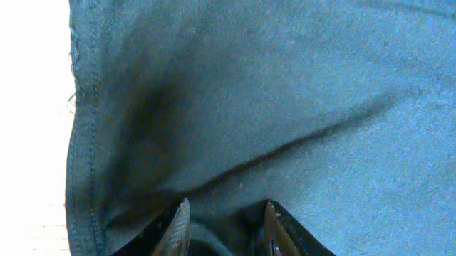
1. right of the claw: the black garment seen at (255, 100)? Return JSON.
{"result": true}
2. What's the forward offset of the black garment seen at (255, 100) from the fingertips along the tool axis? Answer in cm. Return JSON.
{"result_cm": 3.0}
